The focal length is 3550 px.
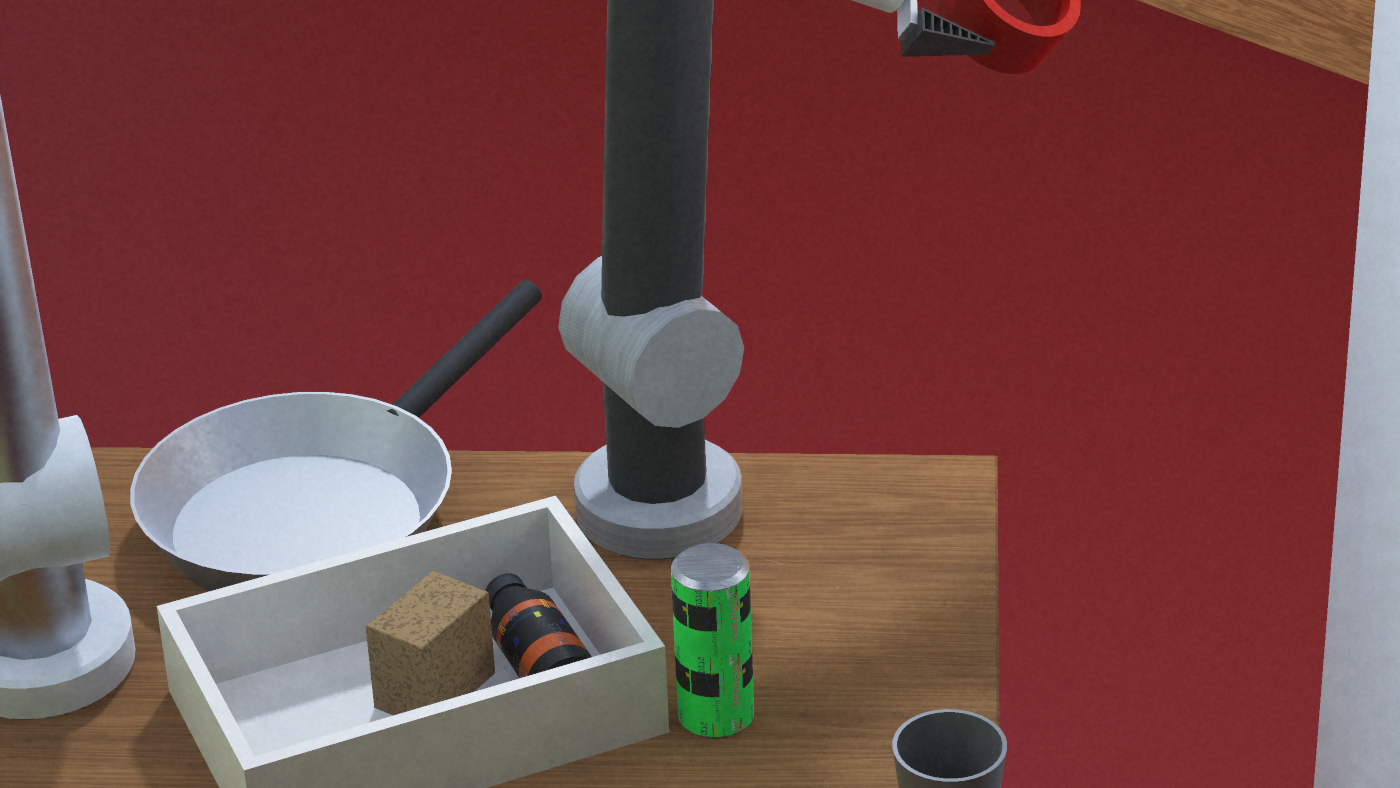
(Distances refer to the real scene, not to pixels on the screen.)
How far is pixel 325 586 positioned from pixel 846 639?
0.373 meters

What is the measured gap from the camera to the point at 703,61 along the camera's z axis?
8.053ft

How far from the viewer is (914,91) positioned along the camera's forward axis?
504.5 centimetres

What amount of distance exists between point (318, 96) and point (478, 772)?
280.4 centimetres

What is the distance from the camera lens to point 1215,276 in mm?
4599

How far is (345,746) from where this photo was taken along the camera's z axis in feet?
7.689

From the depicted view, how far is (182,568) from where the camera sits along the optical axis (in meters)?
2.601

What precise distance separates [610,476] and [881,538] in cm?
20.7

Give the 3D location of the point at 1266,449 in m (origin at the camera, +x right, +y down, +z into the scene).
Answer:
(0.681, 0.067, 4.264)

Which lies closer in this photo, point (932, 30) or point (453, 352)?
point (932, 30)

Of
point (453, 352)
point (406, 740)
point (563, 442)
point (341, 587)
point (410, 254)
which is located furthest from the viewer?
point (410, 254)

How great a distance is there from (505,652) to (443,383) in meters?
0.327

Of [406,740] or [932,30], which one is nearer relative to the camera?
[406,740]

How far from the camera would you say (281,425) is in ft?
9.017

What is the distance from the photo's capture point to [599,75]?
5.117m

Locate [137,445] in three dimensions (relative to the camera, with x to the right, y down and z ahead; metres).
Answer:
(-0.691, 0.063, 4.354)

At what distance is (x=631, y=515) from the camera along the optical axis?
2.614 meters
